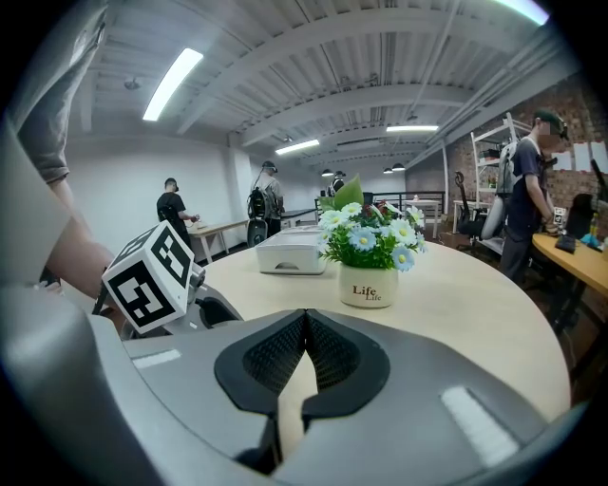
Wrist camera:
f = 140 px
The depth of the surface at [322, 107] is 212 cm.
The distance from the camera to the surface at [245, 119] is 241 cm.
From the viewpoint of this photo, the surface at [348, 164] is 489 cm away.
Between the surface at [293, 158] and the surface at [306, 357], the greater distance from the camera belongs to the surface at [293, 158].
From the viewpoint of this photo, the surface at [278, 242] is 48 cm away.
